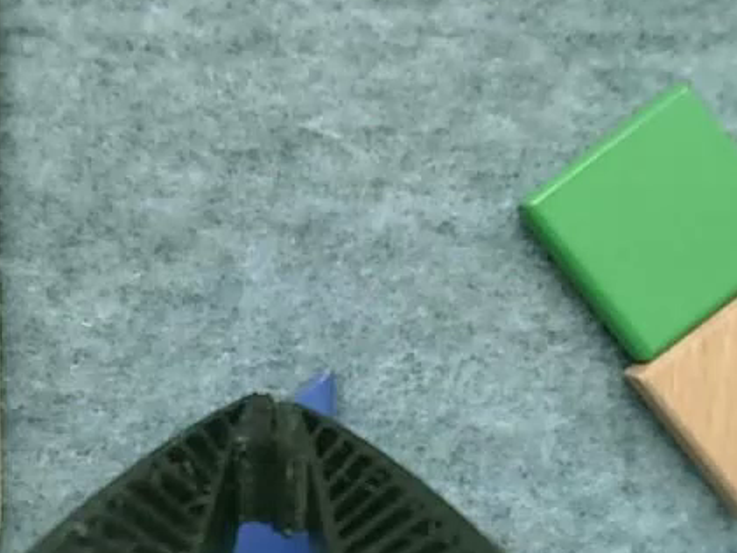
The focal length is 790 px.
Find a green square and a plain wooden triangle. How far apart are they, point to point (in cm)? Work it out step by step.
Green square: at (662, 223), depth ≈ 13.5 cm
Plain wooden triangle: at (713, 387), depth ≈ 13.5 cm
Gap in the image plane ≈ 2.9 cm
Depth gap = 13.5 − 13.5 = 0.0 cm
Straight-line distance = √(gap in the image plane² + depth gap²) = √(2.9² + 0.0²) = 2.9 cm
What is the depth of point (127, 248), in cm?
14.5
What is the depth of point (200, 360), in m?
0.144
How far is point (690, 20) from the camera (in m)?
0.145
